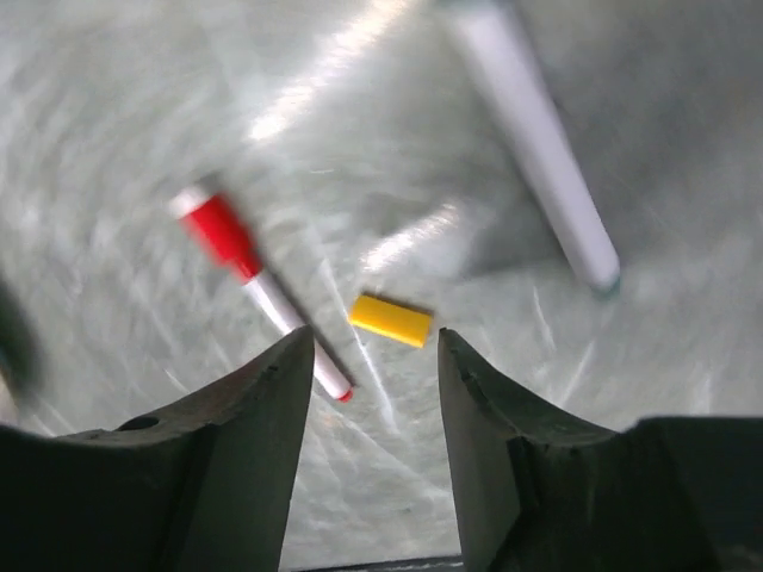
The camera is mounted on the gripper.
Query: Which way, left or right in the camera's view, would the red cap at [222, 231] move if kicked on the side turned toward the loose yellow cap at [390, 318]?
Result: left
Query: In normalised coordinates running from -1 at the right edge to +1 at the left edge, is the red cap at [222, 231]'s horizontal coordinate positive or negative?
Result: positive
Query: If the picture were flipped upside down, would the loose yellow cap at [390, 318] be above the red cap at [222, 231]?
Result: yes
Query: Ranked by vertical place in the image, with rank 1 nearest the top edge, which of the loose yellow cap at [390, 318] or the red cap at [222, 231] has the higher-numbered rank?
Result: the loose yellow cap
